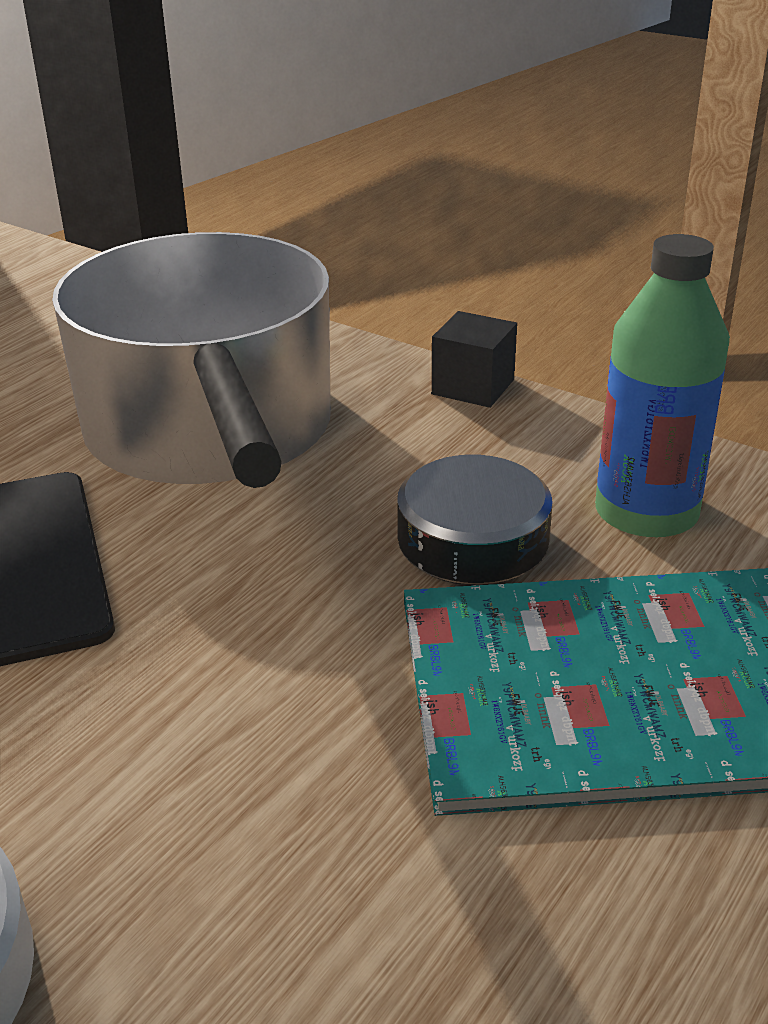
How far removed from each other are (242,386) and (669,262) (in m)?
0.224

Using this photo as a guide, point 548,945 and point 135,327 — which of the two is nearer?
point 548,945

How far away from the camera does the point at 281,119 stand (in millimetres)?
3710

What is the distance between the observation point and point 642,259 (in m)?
3.032

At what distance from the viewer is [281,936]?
45.6cm

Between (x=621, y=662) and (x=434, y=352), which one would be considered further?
(x=434, y=352)

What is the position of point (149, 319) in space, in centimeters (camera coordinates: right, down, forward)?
(-16.3, -13.4, 81.8)

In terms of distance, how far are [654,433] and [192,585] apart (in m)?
0.262

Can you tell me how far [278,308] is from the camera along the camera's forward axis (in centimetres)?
81.3

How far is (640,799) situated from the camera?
20.00 inches

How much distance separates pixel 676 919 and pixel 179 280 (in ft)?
1.775

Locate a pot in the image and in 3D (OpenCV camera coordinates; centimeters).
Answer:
(160,384), at (-12.9, -7.3, 67.7)

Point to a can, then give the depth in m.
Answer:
[474, 519], 0.623 m

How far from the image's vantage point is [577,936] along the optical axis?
45.4 cm

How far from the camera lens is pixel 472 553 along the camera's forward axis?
2.019ft

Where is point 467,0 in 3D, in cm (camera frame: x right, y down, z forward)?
(29.5, -181.0, 415.7)

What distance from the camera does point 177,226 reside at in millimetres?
2595

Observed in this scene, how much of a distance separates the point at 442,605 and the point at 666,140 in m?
3.570

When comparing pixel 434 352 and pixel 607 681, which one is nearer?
pixel 607 681
